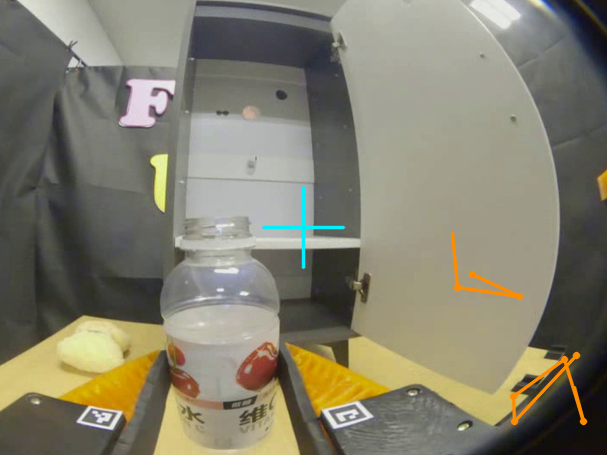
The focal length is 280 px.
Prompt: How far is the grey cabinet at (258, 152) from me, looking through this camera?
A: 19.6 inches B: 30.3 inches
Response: B

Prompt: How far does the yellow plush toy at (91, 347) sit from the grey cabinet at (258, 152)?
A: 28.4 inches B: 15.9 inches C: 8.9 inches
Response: A

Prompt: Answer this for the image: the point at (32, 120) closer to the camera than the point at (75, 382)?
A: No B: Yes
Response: A

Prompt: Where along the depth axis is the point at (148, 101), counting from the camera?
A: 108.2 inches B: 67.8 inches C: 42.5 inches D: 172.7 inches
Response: C

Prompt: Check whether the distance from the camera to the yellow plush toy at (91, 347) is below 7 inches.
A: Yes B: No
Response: B

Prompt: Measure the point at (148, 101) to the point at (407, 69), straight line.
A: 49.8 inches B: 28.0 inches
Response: A

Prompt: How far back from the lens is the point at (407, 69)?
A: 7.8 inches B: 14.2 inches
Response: B

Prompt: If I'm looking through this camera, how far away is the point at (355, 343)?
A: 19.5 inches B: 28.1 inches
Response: B

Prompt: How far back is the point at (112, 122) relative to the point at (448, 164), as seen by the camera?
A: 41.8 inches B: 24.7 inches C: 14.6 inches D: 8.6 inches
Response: B

